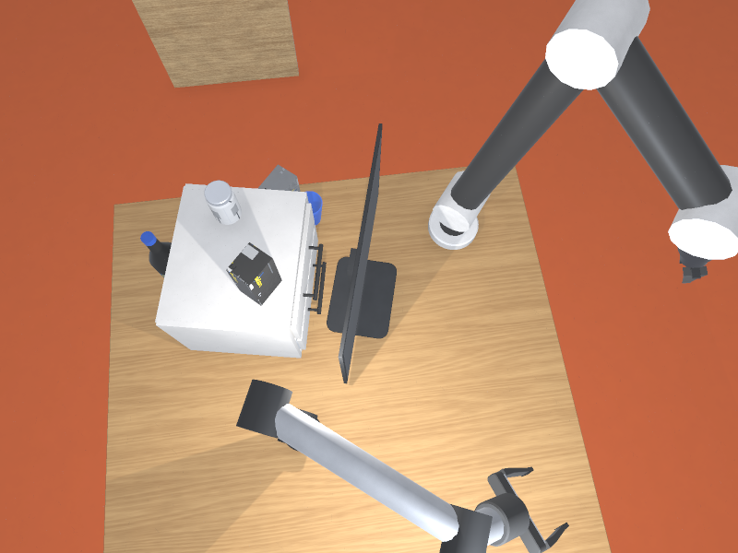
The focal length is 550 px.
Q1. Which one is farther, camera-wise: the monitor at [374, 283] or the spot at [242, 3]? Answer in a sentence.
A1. That would be the spot at [242, 3].

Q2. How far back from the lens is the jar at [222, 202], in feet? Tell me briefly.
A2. Estimated at 4.0 feet.

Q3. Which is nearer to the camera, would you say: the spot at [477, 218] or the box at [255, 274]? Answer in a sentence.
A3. The box at [255, 274] is nearer.

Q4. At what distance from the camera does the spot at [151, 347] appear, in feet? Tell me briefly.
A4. Somewhere near 4.8 feet.

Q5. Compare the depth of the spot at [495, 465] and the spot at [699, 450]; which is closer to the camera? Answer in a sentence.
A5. The nearer one is the spot at [495, 465].

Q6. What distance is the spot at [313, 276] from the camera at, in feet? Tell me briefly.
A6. Roughly 4.9 feet from the viewpoint.

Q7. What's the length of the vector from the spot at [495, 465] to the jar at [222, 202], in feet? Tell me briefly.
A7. Just about 3.0 feet.

